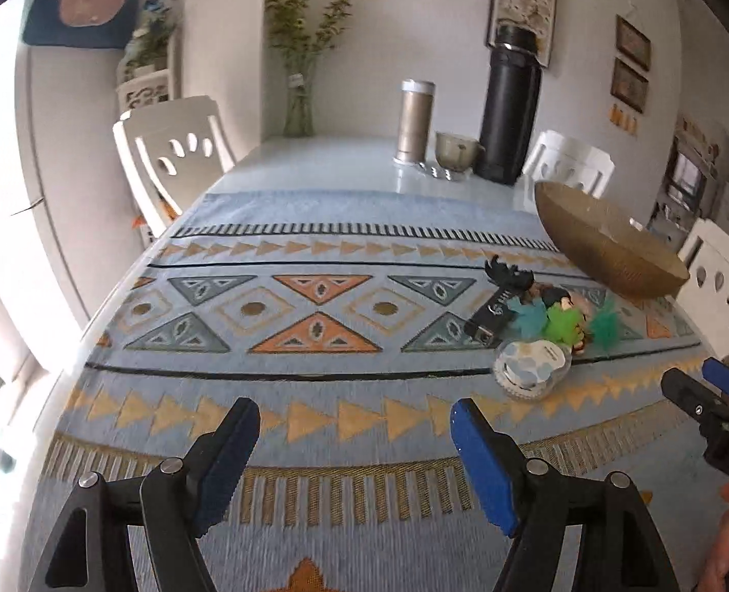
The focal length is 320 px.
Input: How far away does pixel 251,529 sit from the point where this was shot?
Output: 4.1 inches.
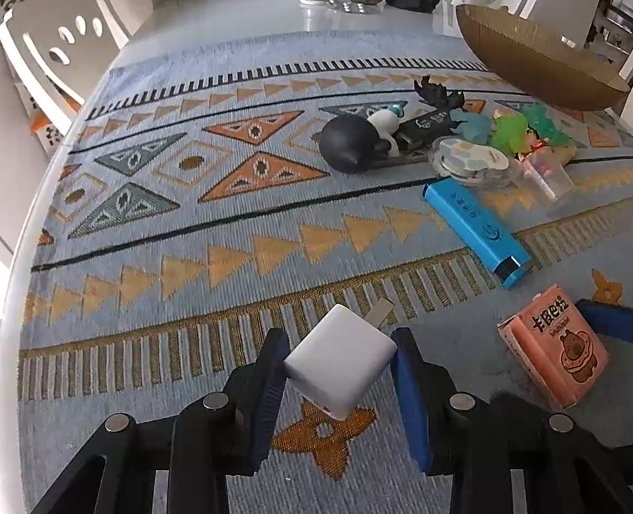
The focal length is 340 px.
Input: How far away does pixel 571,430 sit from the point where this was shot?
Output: 2.1 inches.
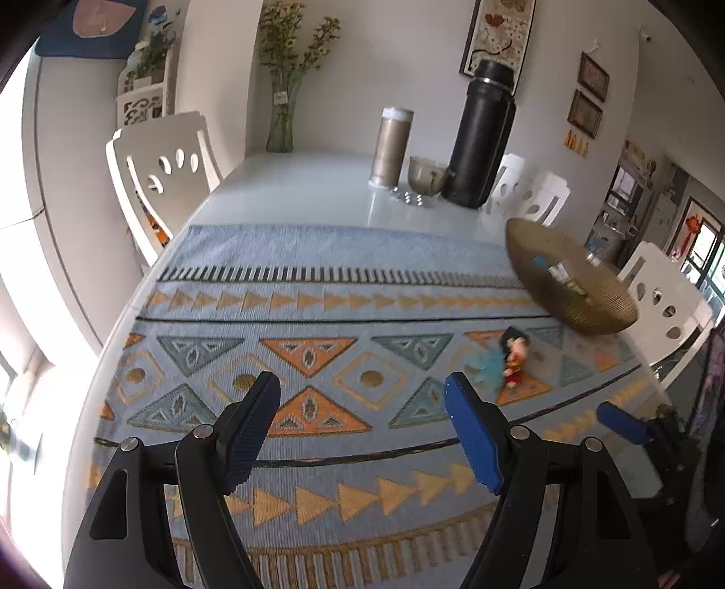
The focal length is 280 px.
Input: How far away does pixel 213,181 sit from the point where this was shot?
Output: 25.5 inches.
